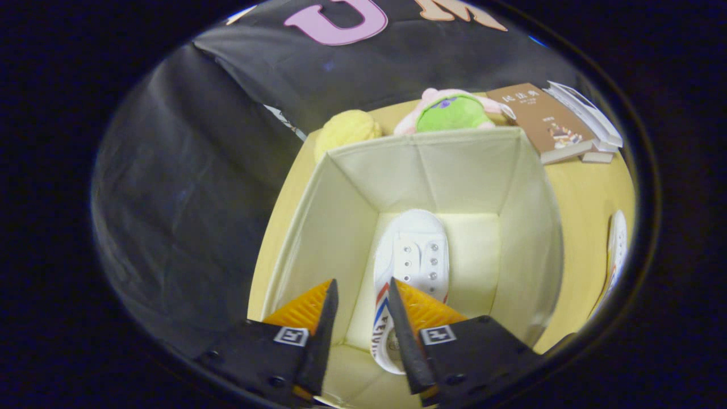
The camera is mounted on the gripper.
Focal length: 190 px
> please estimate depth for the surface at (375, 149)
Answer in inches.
6.6 inches
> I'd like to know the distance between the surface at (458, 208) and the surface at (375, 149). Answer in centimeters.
14.8 centimeters
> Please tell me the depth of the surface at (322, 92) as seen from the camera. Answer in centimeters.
55.0 centimeters
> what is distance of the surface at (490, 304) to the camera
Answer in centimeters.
17.4 centimeters
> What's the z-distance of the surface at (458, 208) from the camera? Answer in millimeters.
235 millimeters
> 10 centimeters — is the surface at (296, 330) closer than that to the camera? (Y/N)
Y
